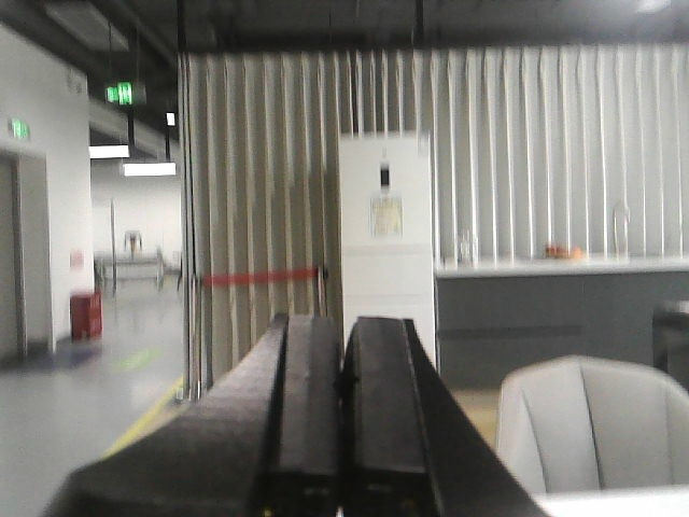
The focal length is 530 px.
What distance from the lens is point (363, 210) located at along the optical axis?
10.735ft

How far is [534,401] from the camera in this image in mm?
1109

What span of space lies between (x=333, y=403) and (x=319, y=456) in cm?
1.3

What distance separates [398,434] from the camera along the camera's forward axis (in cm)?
7.7

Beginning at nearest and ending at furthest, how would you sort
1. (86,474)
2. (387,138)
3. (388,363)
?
(86,474) → (388,363) → (387,138)

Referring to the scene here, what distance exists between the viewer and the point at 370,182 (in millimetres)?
3260

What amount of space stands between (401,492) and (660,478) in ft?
4.019

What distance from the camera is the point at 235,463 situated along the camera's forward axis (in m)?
0.068

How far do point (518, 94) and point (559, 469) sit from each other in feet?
10.766

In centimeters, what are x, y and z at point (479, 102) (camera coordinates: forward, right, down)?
(388.3, 98.3, -96.5)

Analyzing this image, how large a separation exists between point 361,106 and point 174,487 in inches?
156.34

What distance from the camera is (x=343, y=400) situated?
9.3cm

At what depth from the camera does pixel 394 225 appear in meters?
3.272

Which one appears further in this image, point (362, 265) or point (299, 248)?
point (299, 248)

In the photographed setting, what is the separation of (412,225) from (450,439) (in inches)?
126.74

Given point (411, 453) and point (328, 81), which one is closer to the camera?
point (411, 453)

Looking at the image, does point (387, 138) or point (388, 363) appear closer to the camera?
point (388, 363)

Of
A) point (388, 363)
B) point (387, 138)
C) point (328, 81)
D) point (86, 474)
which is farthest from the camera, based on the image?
point (328, 81)

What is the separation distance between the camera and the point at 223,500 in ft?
0.204

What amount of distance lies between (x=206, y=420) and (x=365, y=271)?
3231mm

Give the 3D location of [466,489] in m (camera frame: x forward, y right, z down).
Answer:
(0.068, 0.015, 0.032)

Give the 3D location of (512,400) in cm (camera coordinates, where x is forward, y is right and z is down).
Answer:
(110.4, 34.8, 34.4)

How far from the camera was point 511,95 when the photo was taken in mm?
3873
